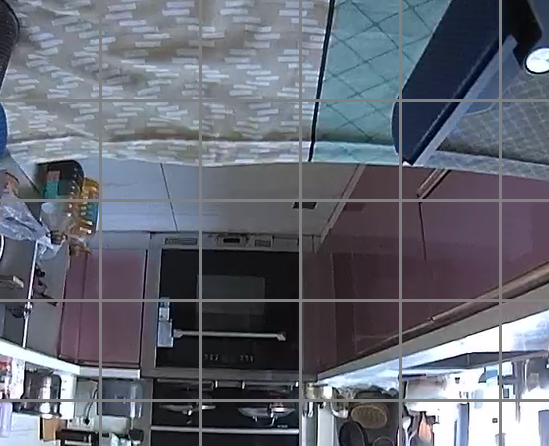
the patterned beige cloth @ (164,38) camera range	0.29 m
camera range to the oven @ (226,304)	2.48 m
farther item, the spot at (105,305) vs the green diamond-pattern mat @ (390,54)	the spot at (105,305)
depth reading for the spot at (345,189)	2.10 m
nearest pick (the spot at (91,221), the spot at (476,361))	the spot at (476,361)
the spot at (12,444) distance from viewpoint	1.97 m
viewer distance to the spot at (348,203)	2.05 m
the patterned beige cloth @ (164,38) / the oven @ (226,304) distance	2.26 m
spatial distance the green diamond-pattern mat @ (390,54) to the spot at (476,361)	1.51 m
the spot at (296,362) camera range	2.39 m
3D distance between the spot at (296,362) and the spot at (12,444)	1.54 m
